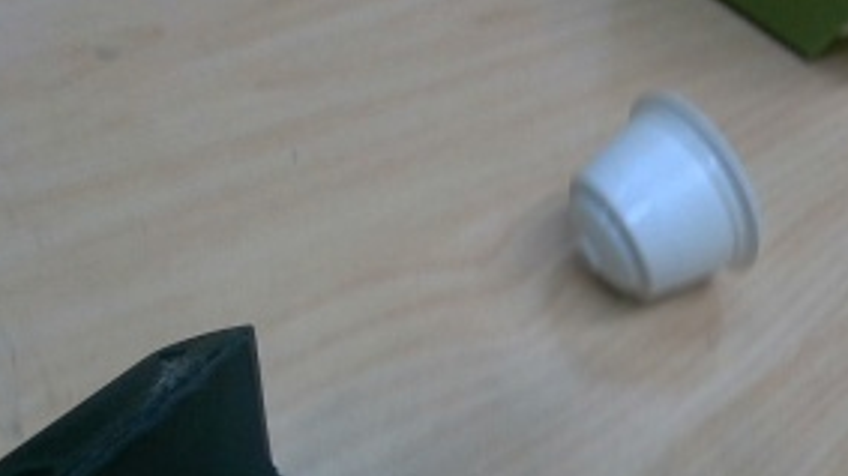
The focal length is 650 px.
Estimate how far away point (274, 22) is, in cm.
24.8
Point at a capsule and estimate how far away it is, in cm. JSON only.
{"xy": [666, 199], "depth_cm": 15.1}
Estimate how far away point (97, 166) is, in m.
0.199
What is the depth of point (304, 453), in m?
0.152
